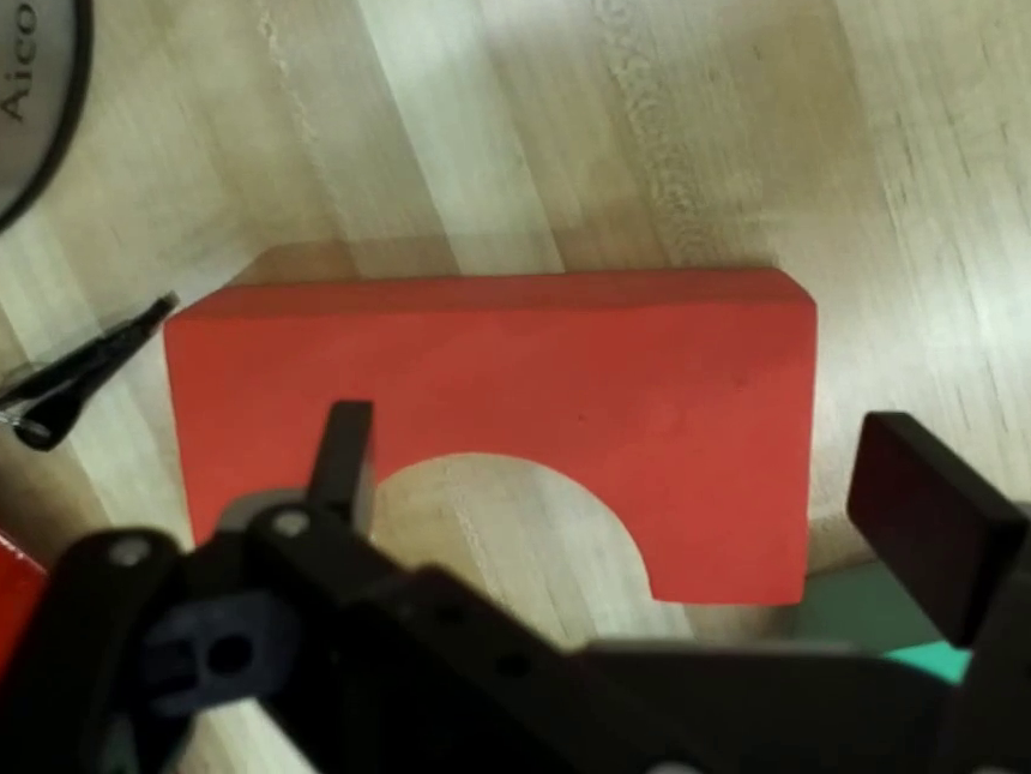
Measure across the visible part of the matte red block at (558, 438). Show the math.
True span ≈ 15.1 cm
Edge pixels: (178, 438), (809, 438)
Span in the image = 809 - 178 = 631 px
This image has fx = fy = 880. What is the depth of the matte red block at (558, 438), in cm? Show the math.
Depth = focal length × true span / span in the image = 880 × 15.1 / 631 = 21.1 cm
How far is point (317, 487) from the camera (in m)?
0.125
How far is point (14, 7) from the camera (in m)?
0.205
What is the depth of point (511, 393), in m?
0.204
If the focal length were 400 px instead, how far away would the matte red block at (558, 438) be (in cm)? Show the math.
Depth = focal length × true span / span in the image = 400 × 15.1 / 631 = 9.6 cm
